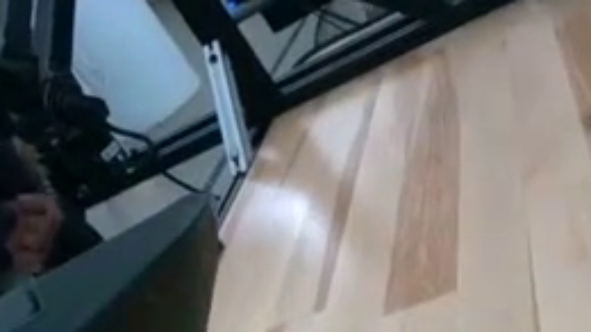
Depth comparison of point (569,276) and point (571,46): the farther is point (571,46).
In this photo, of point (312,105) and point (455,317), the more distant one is point (312,105).
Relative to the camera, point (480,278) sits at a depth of 38.3 cm.
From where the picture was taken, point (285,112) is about 79.8 cm away.
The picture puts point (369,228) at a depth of 48.8 cm.
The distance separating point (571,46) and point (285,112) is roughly 34.4 cm.
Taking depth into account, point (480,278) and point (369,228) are 11.7 cm apart.
